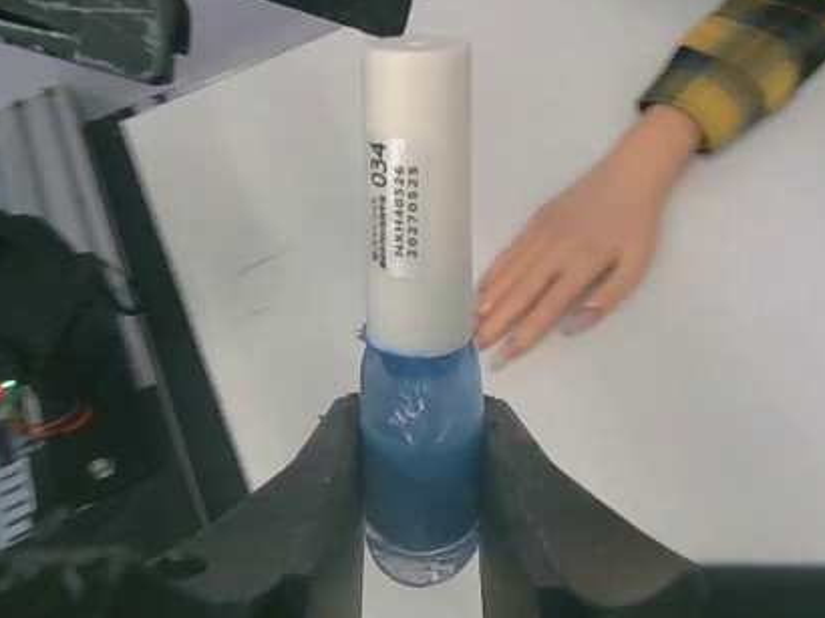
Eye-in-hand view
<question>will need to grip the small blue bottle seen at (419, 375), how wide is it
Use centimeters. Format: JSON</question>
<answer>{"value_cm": 1.5}</answer>
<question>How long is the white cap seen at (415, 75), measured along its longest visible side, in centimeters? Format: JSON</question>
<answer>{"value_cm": 4.4}</answer>
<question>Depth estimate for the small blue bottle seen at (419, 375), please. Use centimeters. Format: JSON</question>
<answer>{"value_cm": 11.5}</answer>
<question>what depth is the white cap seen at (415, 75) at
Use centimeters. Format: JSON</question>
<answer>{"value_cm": 10.1}</answer>
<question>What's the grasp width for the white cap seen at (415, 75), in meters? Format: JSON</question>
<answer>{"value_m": 0.014}</answer>
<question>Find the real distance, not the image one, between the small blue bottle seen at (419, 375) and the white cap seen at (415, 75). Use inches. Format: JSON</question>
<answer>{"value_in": 1.7}</answer>
